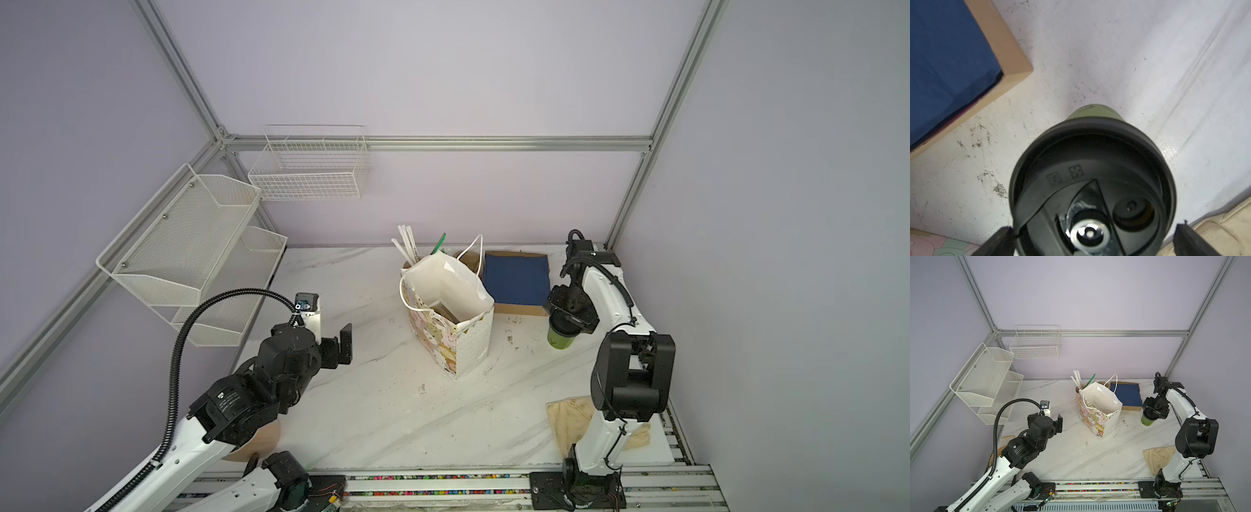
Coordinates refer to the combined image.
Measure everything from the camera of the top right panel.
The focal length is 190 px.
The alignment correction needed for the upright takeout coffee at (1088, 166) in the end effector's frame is 0 mm to the left and 40 mm up.
